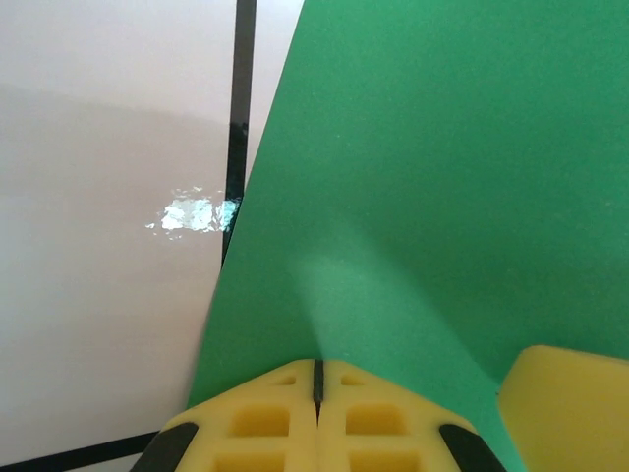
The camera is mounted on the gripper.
Looking through the camera, the green sheet at 423,177 is about 9.4 centimeters away.
In camera coordinates, pixel 141,375 has a depth of 7.5 centimeters.
The estimated depth of pixel 224,237 from the camera is 7.8 centimeters.
Ranking pixel 531,142 and pixel 329,107 by depth, the farther comes out as pixel 531,142.
